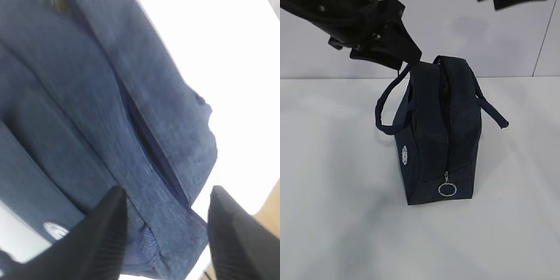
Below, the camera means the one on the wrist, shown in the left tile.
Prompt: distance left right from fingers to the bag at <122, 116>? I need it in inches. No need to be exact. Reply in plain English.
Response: I need to move sideways to line up with the bag at <122, 116>, and the move is 1 in left.

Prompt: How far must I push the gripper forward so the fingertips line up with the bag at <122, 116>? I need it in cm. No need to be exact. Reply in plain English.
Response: Ignoring sideways offset, the bag at <122, 116> is ahead of the fingertips along the gripper's axis by 8 cm.

